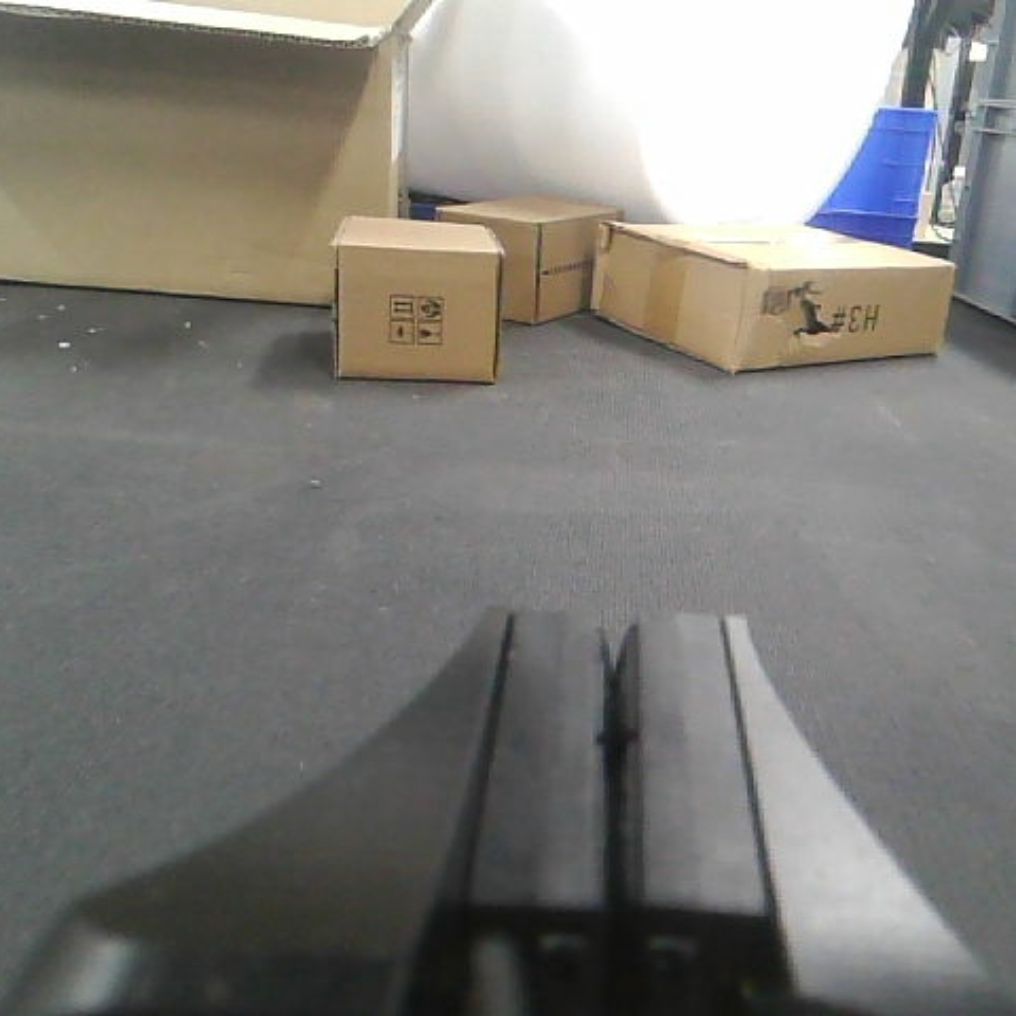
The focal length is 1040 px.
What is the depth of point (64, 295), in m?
0.91
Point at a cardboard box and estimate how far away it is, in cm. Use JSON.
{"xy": [746, 297], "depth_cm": 82.8}
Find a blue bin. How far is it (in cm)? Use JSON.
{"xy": [877, 200], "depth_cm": 141.3}
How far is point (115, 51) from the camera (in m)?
0.85
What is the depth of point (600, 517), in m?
0.55
